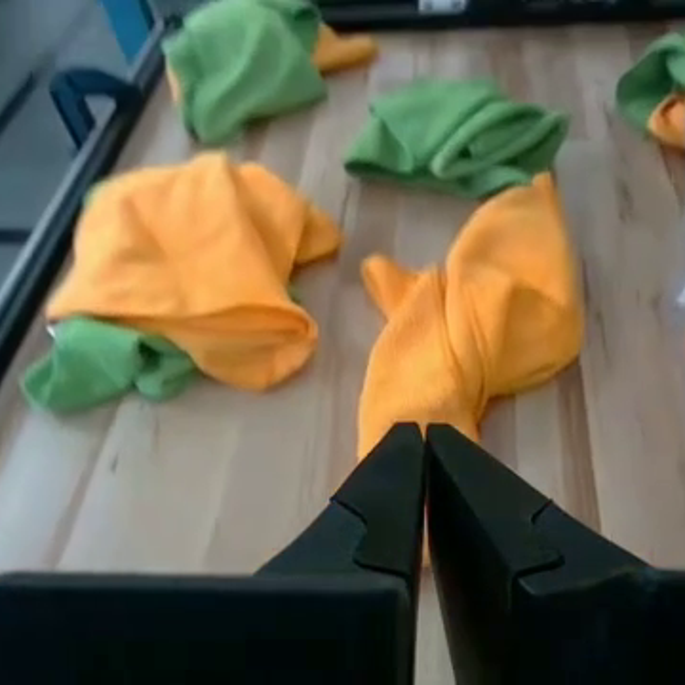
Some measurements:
Say the orange cloth @ (x=200, y=231) is blown rightward. Does it drift toward the middle or the edge of the image?
the middle
To spot the green cloth @ (x=457, y=141) near the beginning of an edge-to-edge sweep of the photo, should the sweep begin at the right or left edge?
right
